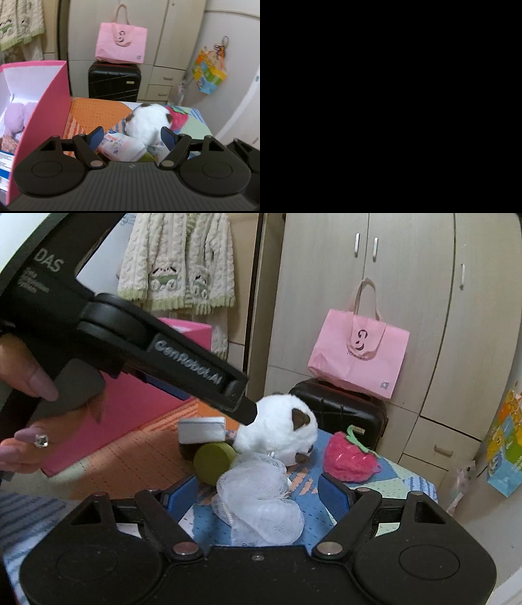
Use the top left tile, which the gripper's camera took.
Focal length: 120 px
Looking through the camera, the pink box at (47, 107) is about 133 mm away.
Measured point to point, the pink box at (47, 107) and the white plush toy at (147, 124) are 149 mm apart.
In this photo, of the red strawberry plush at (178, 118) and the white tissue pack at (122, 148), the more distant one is the red strawberry plush.
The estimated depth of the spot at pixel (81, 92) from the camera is 1035 mm.
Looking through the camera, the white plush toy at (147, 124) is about 187 mm away.
